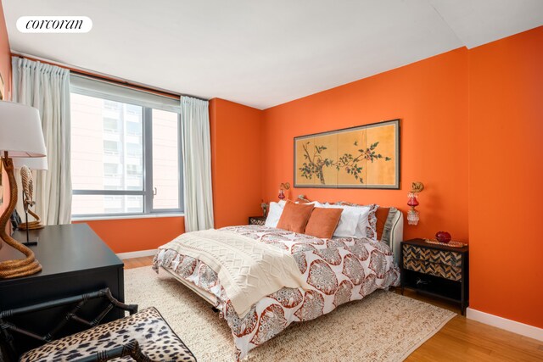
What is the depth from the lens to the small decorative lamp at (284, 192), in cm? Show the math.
Edges: (285, 182), (283, 199)
Actual size parallel to the image plane ≈ 30.8 cm
Apparent size = √((285 - 283)² + (199 - 182)²) = 17 px
Focal length ≈ 280 px
Distance = focal length · actual size / apparent size = 280 · 30.8 / 17 = 507.3 cm
